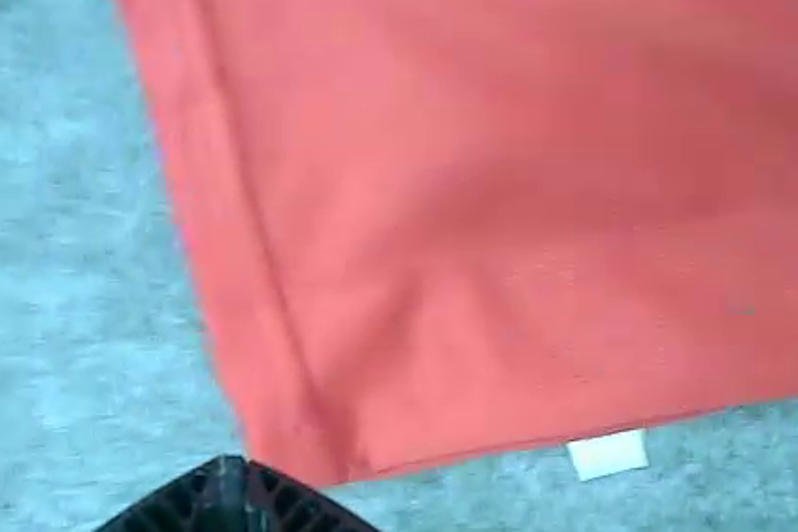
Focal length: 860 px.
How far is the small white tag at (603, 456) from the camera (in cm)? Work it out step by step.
Real size ≈ 1.5 cm
Endpoints: (575, 462), (643, 448)
Apparent size = sqrt((643 - 575)^2 + (462 - 448)^2) = 69 px
Distance from the camera = focal length * real size / apparent size = 860 * 1.5 / 69 = 18.7 cm
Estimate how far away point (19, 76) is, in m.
0.186
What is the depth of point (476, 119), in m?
0.177
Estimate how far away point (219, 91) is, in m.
0.182
